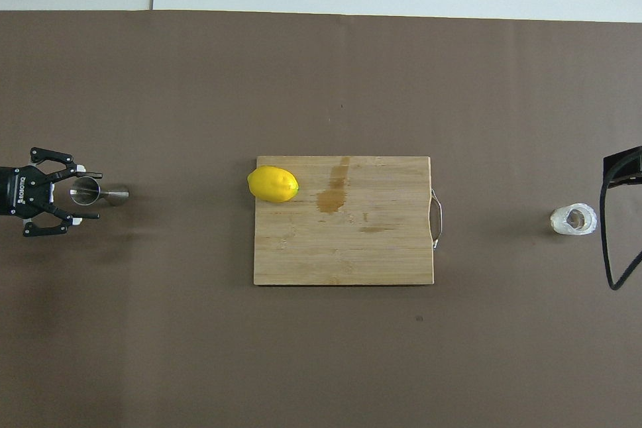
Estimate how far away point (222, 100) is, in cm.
89.9
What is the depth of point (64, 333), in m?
0.825
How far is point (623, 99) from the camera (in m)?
0.914
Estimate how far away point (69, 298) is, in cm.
84.2
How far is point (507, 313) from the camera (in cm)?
85.3
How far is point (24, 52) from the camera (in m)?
0.923
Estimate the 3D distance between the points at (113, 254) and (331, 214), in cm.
41.5
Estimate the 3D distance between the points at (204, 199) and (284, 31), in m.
0.377
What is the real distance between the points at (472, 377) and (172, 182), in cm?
67.7
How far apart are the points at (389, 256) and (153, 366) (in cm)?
47.4
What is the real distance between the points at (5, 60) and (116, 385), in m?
0.682
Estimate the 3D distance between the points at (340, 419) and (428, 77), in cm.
67.6
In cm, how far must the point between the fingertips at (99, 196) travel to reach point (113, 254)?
13.7
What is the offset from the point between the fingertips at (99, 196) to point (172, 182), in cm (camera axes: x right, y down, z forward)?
8.3, -2.5, 11.1
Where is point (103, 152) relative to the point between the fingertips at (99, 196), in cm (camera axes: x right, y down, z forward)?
-5.5, -8.5, 11.6
